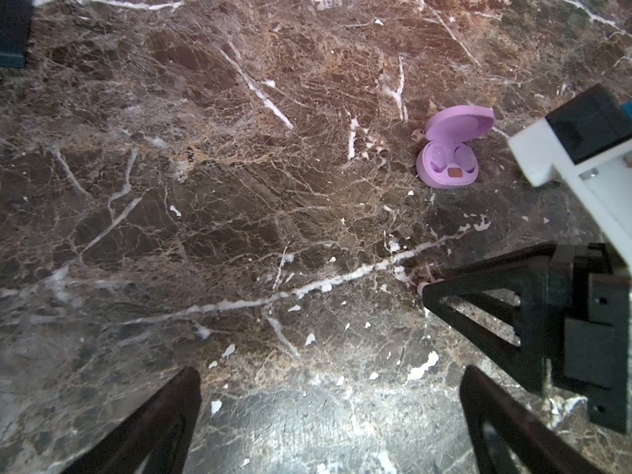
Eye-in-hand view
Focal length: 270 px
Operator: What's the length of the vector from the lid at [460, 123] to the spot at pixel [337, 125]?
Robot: 10.2 centimetres.
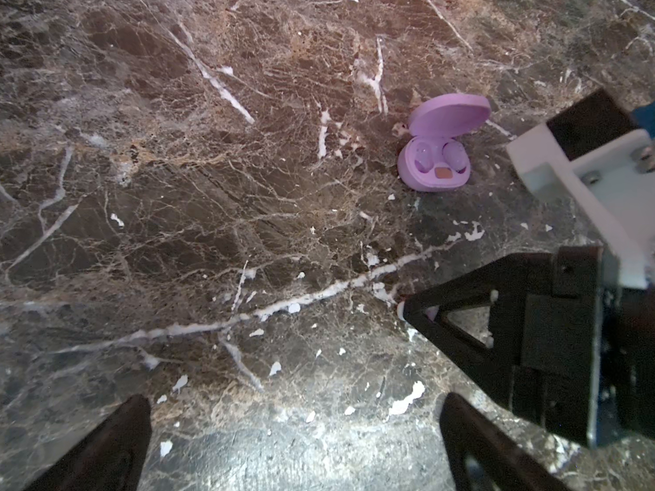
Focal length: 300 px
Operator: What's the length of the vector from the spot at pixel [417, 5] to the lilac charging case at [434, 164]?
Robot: 17.0 centimetres.
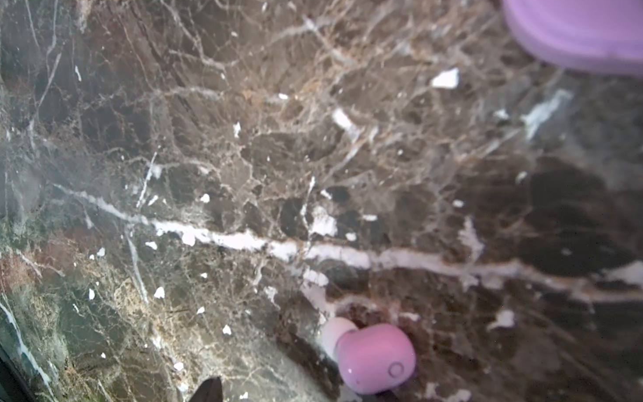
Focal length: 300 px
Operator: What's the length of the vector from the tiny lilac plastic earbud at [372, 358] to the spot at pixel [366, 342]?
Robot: 0.4 centimetres.
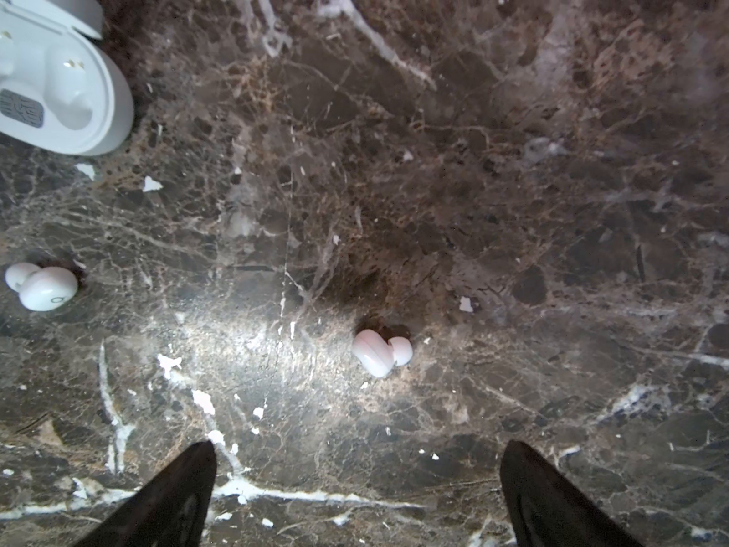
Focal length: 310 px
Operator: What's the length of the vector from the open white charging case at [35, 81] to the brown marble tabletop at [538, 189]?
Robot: 19.6 centimetres.
